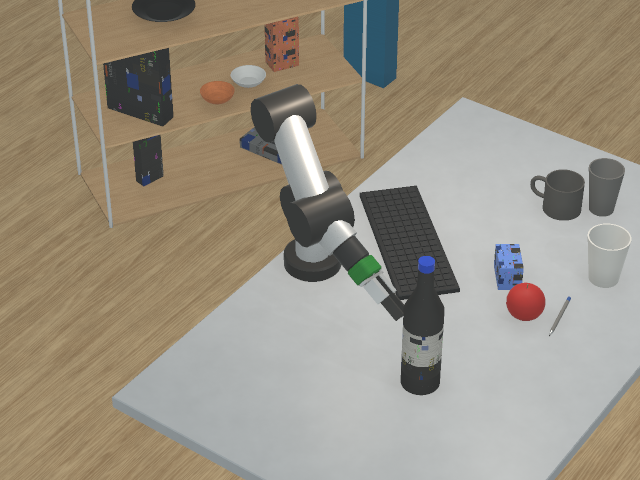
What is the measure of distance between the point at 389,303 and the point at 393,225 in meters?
0.39

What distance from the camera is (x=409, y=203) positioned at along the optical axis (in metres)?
3.53

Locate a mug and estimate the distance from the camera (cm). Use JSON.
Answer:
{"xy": [561, 194], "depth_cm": 346.9}

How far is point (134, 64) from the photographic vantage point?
4.77m

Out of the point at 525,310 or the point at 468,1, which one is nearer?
the point at 525,310

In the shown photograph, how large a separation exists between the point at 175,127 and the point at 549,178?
1.64m

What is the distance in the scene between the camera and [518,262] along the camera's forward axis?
3308 mm

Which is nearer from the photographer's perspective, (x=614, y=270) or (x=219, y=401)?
(x=219, y=401)

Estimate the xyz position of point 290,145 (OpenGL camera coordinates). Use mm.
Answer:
(-58, 186, -3191)

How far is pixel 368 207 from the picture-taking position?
138.75 inches

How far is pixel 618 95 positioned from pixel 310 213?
8.808 ft

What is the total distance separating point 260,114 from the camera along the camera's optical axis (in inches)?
127.49

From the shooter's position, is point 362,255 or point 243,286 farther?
point 243,286

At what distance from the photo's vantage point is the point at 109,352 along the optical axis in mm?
4528

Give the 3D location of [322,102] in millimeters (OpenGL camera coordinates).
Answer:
(8, 462, -5439)

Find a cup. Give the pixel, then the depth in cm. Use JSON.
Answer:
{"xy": [604, 185], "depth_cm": 345.8}

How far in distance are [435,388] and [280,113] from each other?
0.62 metres

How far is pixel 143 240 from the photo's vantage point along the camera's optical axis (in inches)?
193.60

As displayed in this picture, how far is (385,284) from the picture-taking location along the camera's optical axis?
10.301 feet
